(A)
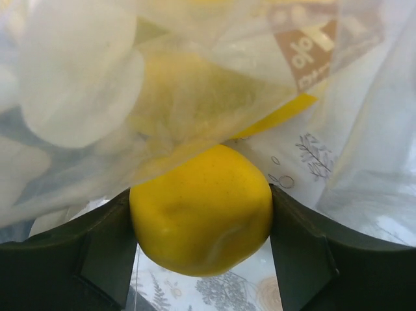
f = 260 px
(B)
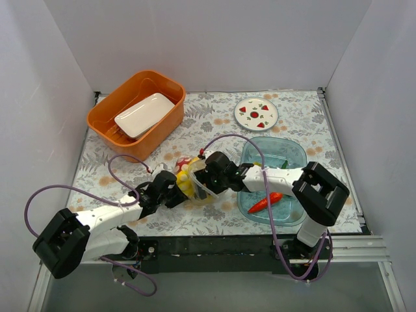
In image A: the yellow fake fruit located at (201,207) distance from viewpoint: 106 millimetres.
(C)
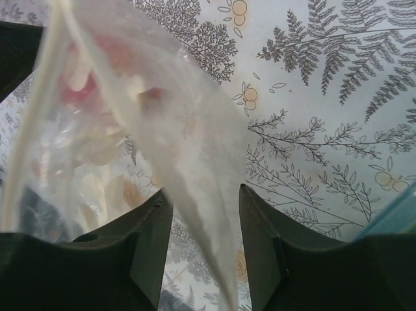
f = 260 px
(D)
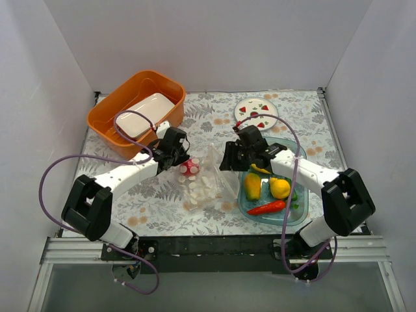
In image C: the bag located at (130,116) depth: 254 millimetres.
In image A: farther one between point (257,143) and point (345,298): Point (257,143).
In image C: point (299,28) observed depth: 161 millimetres.
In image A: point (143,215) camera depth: 109 millimetres.
